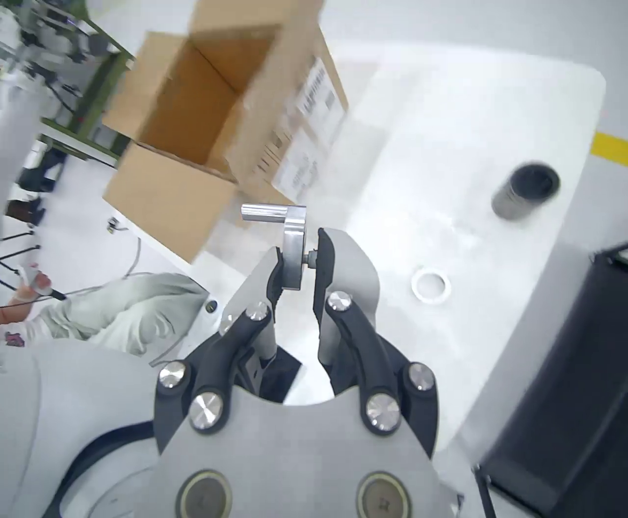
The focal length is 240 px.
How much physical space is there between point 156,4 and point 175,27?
3.082 feet

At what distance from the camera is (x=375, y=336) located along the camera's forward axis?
0.249 feet

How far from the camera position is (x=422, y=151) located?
367 mm

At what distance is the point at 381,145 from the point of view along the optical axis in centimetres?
40.0

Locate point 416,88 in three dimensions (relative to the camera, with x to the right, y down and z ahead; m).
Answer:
(0.199, -0.285, 0.388)

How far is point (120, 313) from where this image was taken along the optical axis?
765 mm

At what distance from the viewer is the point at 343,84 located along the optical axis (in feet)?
1.487

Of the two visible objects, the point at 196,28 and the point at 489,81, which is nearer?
the point at 489,81

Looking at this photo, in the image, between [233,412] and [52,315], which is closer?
[233,412]

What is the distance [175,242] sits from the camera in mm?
323

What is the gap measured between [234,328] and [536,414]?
102.2cm

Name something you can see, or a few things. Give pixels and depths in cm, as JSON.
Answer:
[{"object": "small metal crank", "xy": [292, 230], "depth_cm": 12.4}]

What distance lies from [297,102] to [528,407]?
102.5 centimetres

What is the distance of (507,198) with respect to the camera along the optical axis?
261 mm

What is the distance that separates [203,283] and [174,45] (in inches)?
19.36

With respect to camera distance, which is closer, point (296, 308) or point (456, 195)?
point (456, 195)

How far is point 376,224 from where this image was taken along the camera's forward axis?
381 mm

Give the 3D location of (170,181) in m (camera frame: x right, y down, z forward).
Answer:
(-0.210, -0.111, 0.365)
